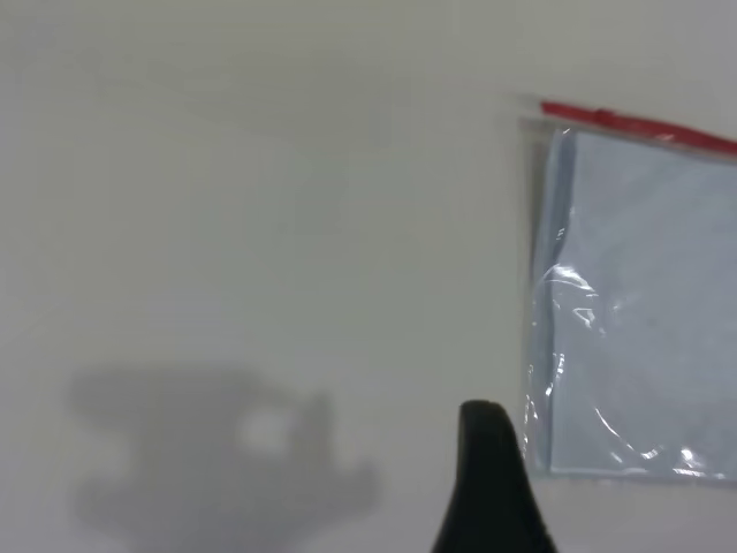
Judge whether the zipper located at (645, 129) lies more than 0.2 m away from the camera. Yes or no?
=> yes
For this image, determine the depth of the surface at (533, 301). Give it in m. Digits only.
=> 0.456
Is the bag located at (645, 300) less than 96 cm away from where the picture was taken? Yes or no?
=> yes
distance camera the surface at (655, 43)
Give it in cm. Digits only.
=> 51.3
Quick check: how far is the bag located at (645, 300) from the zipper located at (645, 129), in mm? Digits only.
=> 120
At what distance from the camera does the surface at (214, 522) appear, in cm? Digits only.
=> 39.1
